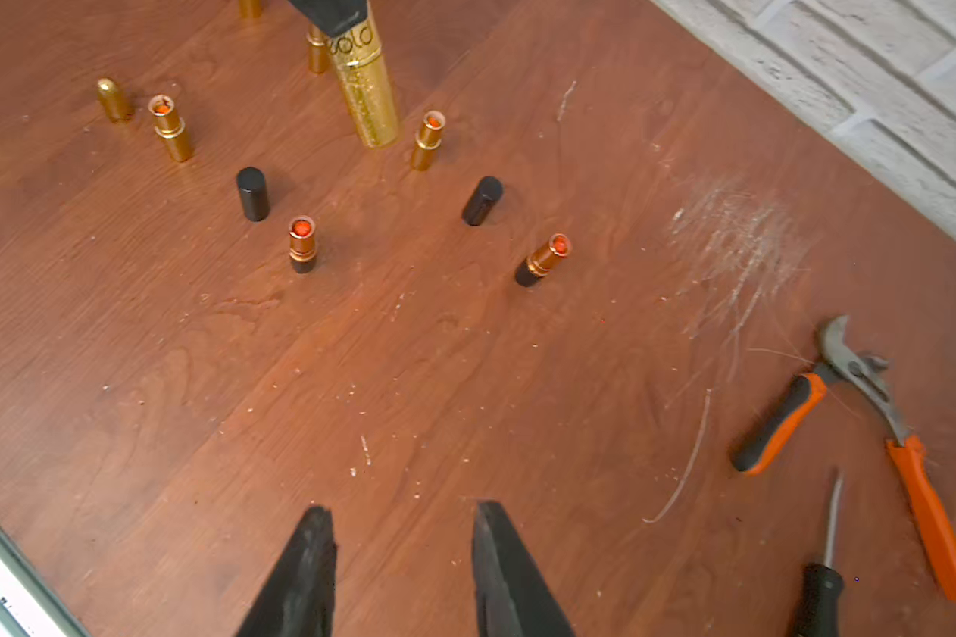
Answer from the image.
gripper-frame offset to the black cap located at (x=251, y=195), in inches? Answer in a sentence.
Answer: It's 4.6 in to the left, 1.7 in down and 10.9 in forward.
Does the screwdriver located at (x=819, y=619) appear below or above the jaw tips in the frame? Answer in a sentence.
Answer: The screwdriver located at (x=819, y=619) appears below the jaw tips in the frame.
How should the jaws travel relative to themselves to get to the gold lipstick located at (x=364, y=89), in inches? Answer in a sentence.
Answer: Move the gripper 0.7 in to the left, 2.1 in up and 5.0 in forward.
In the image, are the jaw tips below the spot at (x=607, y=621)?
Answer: No.
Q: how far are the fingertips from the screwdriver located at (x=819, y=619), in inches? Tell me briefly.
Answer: Around 16.7 in, I'd say.
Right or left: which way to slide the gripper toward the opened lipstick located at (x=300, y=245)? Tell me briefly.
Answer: Left.
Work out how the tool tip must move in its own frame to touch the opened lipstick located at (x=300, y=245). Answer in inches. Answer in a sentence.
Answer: Move 3.2 in to the left, 2.7 in down and 10.0 in forward.
